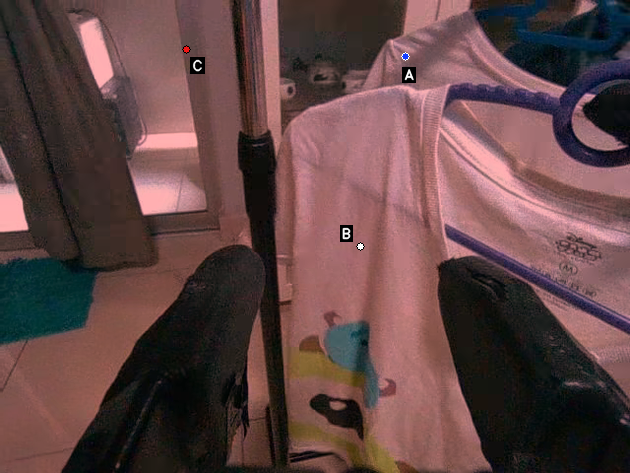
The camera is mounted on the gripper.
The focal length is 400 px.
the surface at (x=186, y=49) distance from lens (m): 1.108
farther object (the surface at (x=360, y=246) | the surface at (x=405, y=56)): surface at (x=405, y=56)
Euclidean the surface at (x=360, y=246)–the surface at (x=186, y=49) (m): 1.013
